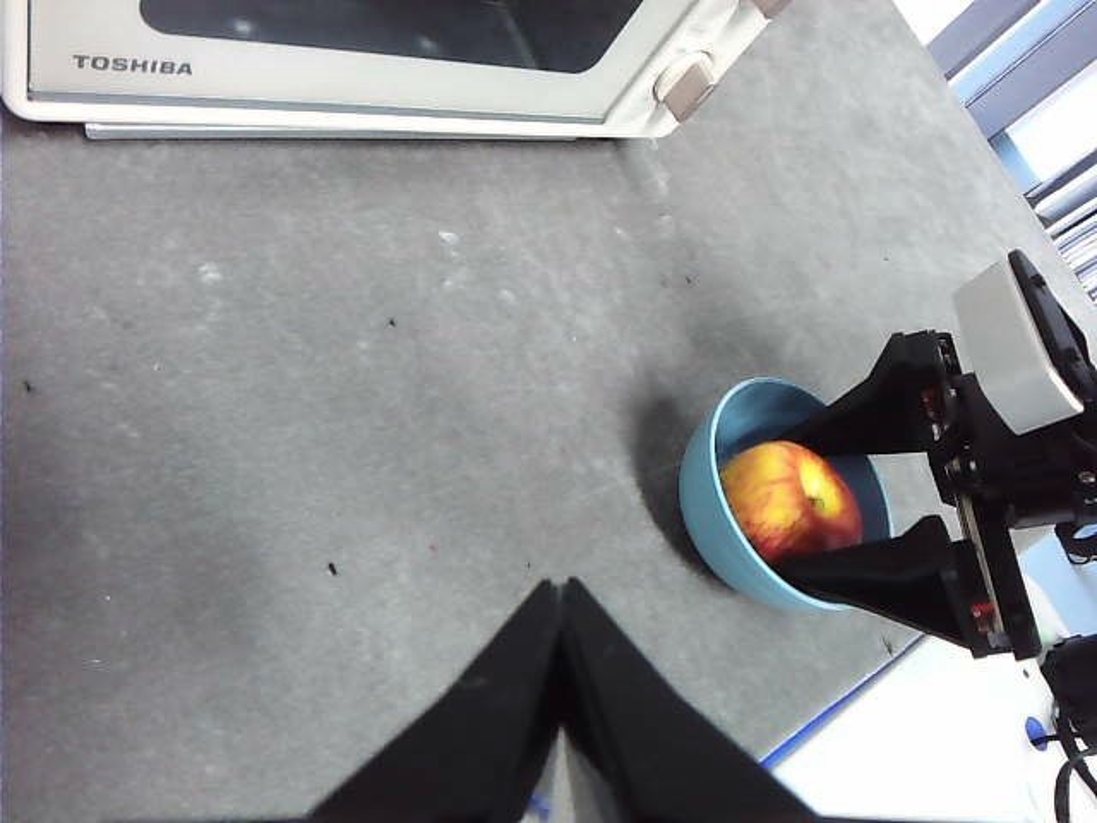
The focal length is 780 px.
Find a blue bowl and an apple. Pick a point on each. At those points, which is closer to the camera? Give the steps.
Blue bowl: pixel (763, 407), depth ≈ 43.0 cm
Apple: pixel (794, 506), depth ≈ 36.8 cm
Compare the depths: 36.8 < 43.0
Closer to the camera: apple
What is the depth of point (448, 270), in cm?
40.6
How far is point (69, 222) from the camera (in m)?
0.31
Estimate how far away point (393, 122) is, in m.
0.39
